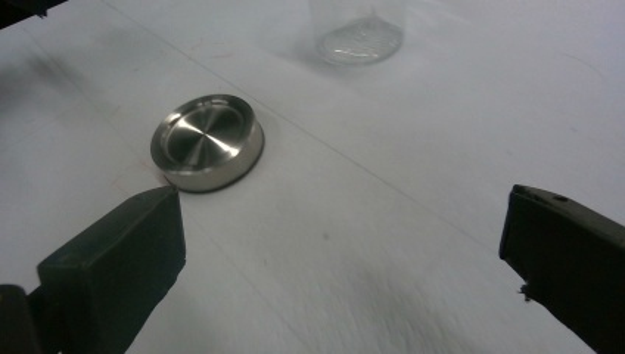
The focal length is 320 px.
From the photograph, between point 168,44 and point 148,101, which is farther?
point 168,44

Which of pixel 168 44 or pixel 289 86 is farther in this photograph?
pixel 168 44

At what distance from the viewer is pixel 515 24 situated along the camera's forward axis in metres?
0.26

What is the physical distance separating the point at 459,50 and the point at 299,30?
14.2 cm

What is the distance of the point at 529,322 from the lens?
136mm

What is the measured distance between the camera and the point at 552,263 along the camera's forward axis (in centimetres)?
7.4

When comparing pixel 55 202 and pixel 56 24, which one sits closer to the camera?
pixel 55 202

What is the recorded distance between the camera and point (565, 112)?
0.645ft

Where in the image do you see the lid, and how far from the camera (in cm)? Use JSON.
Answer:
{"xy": [207, 143], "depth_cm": 20.5}

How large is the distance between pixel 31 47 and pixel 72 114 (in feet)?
0.54

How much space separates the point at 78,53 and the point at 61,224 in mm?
225

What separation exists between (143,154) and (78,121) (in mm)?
87

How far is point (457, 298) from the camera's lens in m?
0.14

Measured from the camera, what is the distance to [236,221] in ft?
0.62

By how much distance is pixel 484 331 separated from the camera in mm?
136

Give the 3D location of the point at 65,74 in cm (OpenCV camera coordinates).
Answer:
(-24.5, -10.2, 31.7)

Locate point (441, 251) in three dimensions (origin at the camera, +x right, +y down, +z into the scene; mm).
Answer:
(64, 37, 159)

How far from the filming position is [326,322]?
0.487 ft
